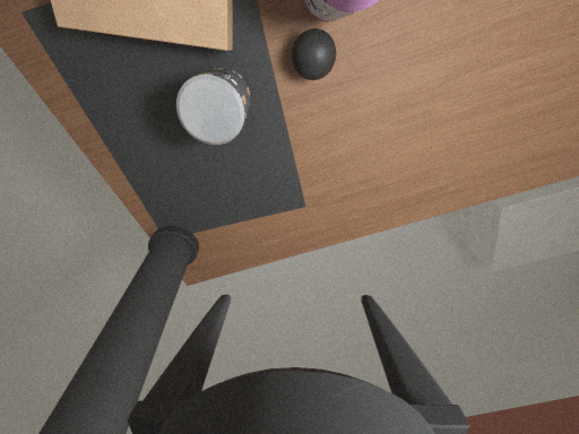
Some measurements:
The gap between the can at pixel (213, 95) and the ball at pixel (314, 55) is 2.7 in.
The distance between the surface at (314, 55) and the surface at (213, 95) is 5.2 in.
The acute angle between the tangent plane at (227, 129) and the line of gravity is 89°.
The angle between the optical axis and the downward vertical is 33°.
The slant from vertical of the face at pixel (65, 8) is 90°.
